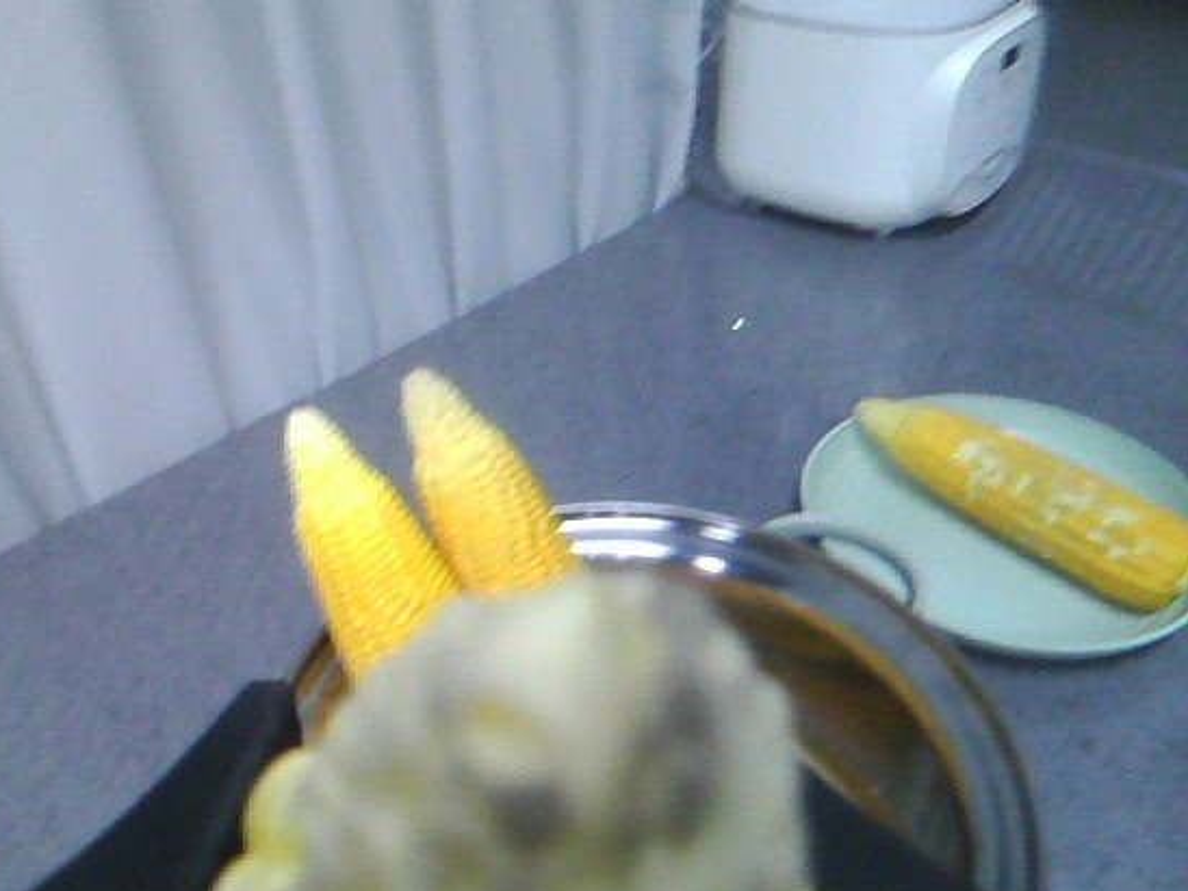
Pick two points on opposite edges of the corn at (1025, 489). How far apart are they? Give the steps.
True size ≈ 4.8 cm
Edge pixels: (1002, 536), (1045, 451)
Size in pixels = sqrt((1045 - 1002)^2 + (536 - 451)^2) = 95 px
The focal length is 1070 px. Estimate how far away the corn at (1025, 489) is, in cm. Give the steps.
Depth = focal length * true size / size in pixels = 1070 * 4.8 / 95 = 54.1 cm
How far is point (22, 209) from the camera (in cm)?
55.2
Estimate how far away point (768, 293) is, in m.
0.803
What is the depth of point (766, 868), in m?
0.079
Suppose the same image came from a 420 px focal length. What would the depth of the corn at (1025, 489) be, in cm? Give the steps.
Depth = focal length * true size / size in pixels = 420 * 4.8 / 95 = 21.2 cm
